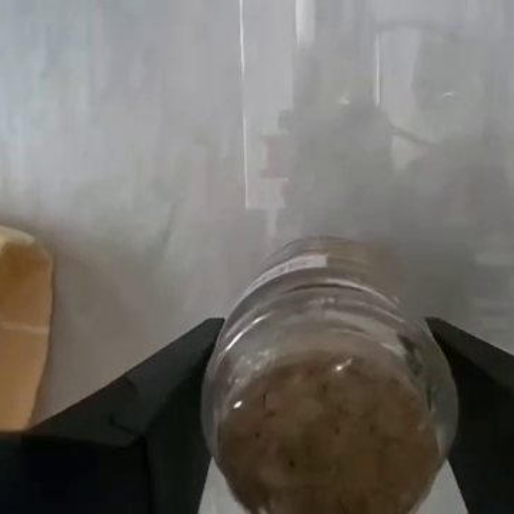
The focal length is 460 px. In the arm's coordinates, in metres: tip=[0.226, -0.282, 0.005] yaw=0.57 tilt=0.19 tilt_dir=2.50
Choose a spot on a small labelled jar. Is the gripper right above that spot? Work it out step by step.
Small labelled jar: pixel (329, 414)
Spot straight below the gripper: (328, 342)
Gap right in the picture ≈ 0.000 m
Gap up in the picture ≈ 0.005 m (measured parallel to the ground, though from here the point appears below the landing spot)
Picture right, in the arm's axes = (cos(yaw), sin(yaw)) = (cos(0.57), sin(0.57)) = (0.842, 0.540)
Picture up, in the arm's axes = (-sin(yaw), cos(yaw)) = (-0.540, 0.842)
Move = gap right × picture right + gap up × picture up = 0.000 × (0.842, 0.540) + 0.005 × (-0.540, 0.842) = (-0.003, 0.004) m
Target = tip + move = (0.226, -0.282) + (-0.003, 0.004) = (0.223, -0.278) m
Distance to move = √((-0.003)² + 0.004²) = 0.005 m
Lined up (within 0.02 m)? 0.005 < 0.02, so yes
